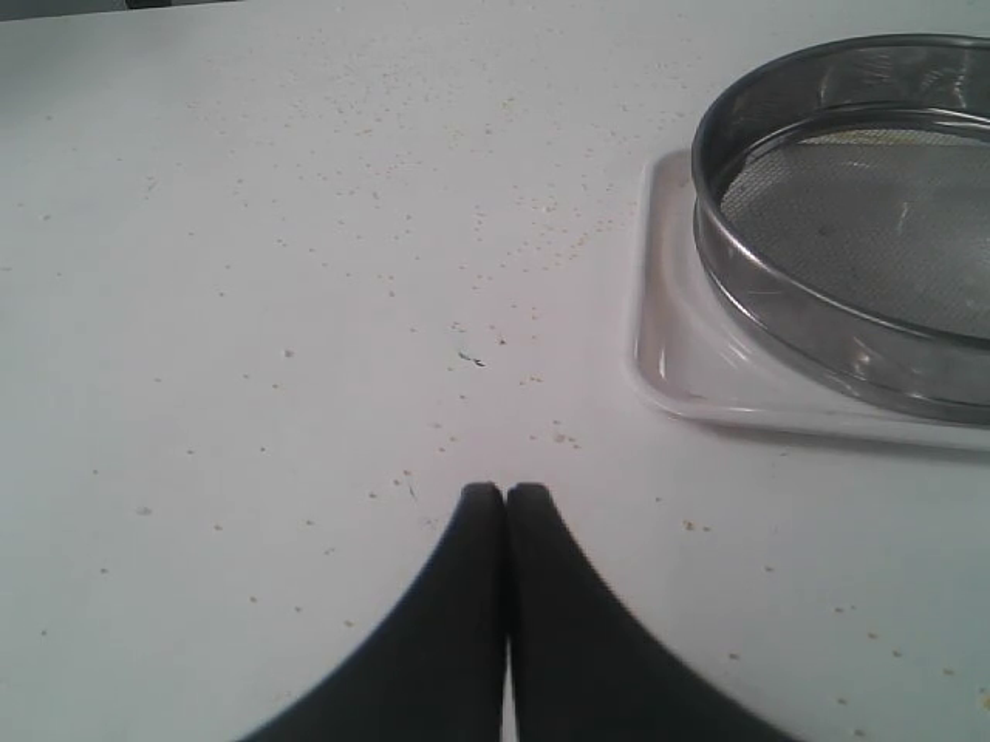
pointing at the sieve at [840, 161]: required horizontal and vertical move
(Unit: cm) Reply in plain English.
Roughly 17.8cm right and 1.7cm up.
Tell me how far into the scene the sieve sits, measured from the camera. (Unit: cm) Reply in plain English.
I'd say 39.8cm.
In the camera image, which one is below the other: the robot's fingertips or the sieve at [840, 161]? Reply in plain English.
In the camera image, the robot's fingertips are below the sieve at [840, 161].
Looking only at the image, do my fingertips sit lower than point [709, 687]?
No.
